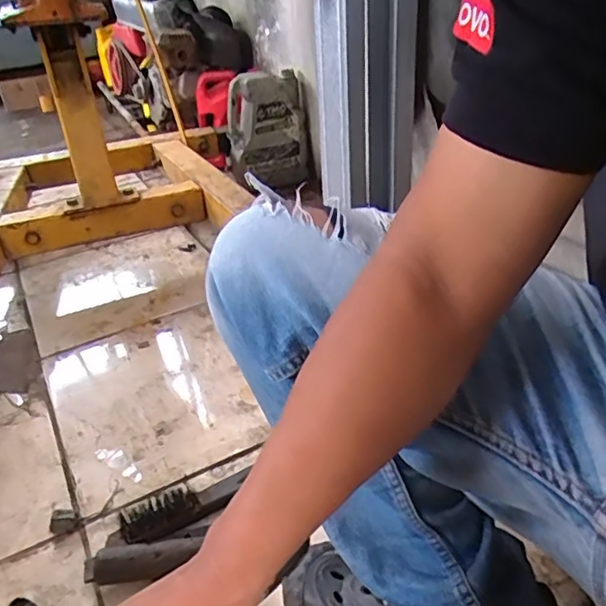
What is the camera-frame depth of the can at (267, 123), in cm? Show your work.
Edge pixels: (266, 71), (271, 189)
Actual size across the view ~ 32.3 cm
Size in pixels = sqrt((271 - 266)**2 + (189 - 71)**2) = 118 px
Focal length ~ 570 px
Depth = focal length * actual size / size in pixels = 570 * 32.3 / 118 = 156.0 cm
